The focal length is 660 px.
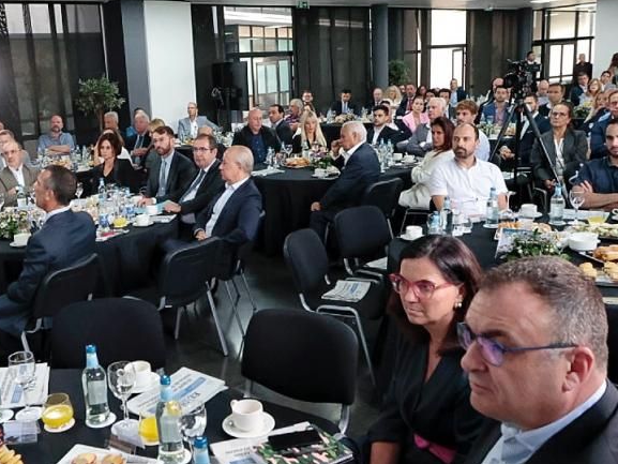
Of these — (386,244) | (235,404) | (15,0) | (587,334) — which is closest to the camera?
(587,334)

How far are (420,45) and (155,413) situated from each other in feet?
66.0

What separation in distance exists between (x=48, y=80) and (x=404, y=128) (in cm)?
681

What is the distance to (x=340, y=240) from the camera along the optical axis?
5.04m

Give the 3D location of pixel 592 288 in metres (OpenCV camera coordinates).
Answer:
(0.60, 0.13, 1.54)

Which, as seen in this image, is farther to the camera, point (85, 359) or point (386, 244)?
point (386, 244)

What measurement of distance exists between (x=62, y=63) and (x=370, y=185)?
835cm

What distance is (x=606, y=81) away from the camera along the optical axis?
15098 mm

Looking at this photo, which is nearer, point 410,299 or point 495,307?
point 495,307

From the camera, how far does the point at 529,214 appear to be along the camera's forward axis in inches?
195

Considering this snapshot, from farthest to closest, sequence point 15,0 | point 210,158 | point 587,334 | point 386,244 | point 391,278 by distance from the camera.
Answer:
point 15,0 → point 210,158 → point 386,244 → point 391,278 → point 587,334

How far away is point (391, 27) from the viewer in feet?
63.7

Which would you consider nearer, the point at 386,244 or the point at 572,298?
the point at 572,298

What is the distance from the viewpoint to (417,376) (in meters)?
2.37

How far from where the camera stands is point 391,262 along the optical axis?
4.45 meters

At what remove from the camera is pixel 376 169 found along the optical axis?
6.90m

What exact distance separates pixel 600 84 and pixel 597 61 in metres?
9.34

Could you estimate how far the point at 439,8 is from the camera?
2042 centimetres

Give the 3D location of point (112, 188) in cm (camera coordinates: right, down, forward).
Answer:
(-210, -47, 678)

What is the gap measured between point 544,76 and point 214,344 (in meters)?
21.7

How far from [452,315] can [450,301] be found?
0.05 metres

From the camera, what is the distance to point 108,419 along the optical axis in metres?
2.11

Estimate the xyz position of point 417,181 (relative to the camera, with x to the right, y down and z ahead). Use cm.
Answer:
(99, -48, 658)
